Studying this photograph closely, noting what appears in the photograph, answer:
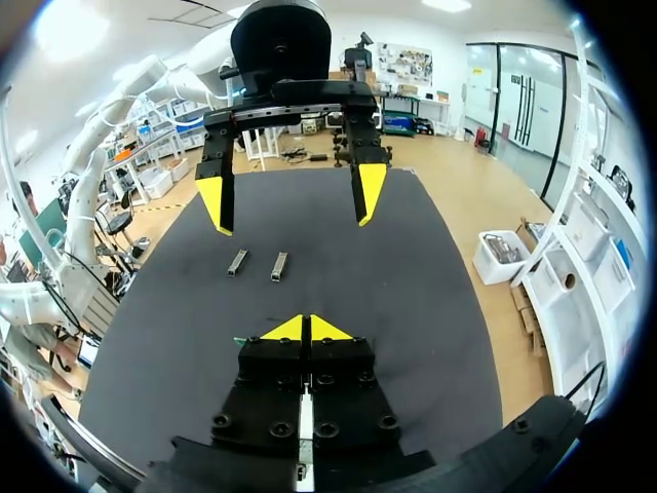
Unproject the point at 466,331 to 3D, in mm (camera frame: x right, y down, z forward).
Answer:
(220, 134, 236)

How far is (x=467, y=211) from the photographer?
1.573m

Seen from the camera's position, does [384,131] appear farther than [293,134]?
No

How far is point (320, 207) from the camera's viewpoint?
48.4 centimetres

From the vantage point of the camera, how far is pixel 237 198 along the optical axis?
0.550 metres

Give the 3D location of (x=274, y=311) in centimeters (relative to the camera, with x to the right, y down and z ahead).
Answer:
(-5.9, 10.6, 30.2)

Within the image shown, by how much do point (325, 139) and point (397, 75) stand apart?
1747 millimetres

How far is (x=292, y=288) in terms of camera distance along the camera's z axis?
33.2 centimetres

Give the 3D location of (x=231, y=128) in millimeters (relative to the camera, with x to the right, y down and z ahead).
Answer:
(-64, -85, 142)

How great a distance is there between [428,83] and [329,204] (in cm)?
386.8

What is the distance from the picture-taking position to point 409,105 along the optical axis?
2.849m

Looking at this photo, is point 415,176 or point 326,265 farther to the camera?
point 415,176

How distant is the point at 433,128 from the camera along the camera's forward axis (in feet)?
9.850

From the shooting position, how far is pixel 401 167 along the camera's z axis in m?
2.188

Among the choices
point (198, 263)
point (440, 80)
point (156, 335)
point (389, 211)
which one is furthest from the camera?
point (440, 80)

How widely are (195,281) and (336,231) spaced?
28.6 centimetres

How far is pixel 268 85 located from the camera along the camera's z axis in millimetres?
137

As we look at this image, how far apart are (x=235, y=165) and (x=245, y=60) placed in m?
2.885

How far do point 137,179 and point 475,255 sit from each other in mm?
3861

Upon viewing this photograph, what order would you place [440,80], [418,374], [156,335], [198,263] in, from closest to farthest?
[418,374]
[156,335]
[198,263]
[440,80]

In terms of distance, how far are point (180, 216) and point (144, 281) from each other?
0.236 metres

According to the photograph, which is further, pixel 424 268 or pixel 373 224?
pixel 373 224

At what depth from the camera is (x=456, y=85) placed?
249.8 centimetres
